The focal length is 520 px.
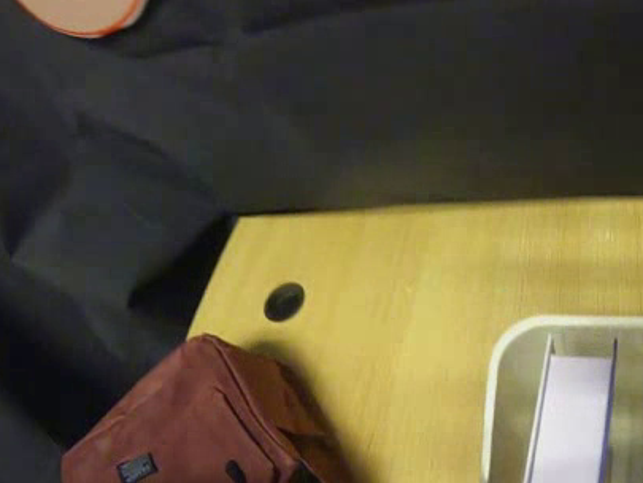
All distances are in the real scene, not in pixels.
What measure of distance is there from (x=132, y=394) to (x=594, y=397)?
44.5 centimetres

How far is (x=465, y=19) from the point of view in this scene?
0.296 meters

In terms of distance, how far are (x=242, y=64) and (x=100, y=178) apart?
352mm

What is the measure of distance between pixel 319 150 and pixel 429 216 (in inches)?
6.39

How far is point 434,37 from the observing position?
1.052 feet

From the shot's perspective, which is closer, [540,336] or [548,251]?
[540,336]

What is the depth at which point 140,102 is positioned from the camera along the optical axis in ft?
1.654

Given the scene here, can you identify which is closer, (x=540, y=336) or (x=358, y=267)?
(x=540, y=336)

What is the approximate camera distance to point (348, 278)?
57.3cm

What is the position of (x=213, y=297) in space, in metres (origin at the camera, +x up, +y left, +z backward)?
(-0.076, 0.144, -0.662)

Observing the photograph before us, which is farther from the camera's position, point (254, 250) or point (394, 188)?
point (254, 250)

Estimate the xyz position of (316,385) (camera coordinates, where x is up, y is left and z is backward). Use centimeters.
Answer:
(-16.1, 1.0, -50.6)

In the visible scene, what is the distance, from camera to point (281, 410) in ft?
1.351

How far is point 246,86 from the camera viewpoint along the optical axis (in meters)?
0.427

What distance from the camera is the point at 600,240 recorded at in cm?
45.3

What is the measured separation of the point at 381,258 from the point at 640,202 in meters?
0.289

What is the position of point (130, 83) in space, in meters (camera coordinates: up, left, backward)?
(0.178, 0.204, -0.470)

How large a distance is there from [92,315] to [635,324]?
671mm

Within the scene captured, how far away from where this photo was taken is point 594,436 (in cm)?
15.9

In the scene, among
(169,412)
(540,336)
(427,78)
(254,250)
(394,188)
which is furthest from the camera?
(254,250)

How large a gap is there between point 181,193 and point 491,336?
1.491 ft

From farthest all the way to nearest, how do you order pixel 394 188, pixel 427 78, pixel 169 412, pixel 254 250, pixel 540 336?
pixel 254 250 > pixel 394 188 > pixel 169 412 > pixel 427 78 > pixel 540 336

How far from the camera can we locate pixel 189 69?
1.385ft
